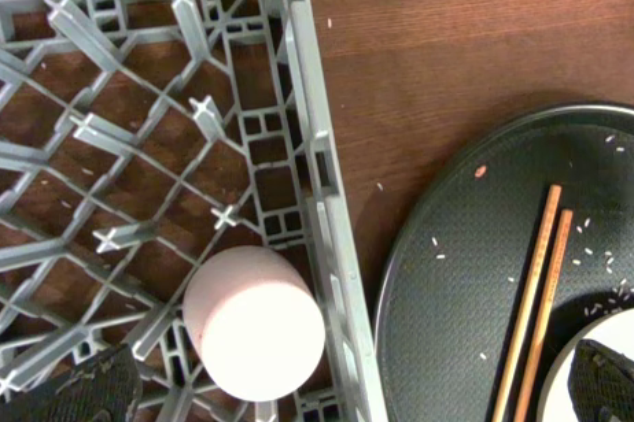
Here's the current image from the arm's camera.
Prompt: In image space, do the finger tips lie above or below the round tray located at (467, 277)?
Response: Below

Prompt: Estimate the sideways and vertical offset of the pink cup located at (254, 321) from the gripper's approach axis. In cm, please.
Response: Left by 5 centimetres / down by 6 centimetres

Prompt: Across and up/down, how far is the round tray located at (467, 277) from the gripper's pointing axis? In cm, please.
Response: Right by 8 centimetres / down by 12 centimetres

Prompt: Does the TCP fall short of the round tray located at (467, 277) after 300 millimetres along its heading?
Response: No

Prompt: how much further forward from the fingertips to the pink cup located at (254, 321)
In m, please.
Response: 0.09 metres

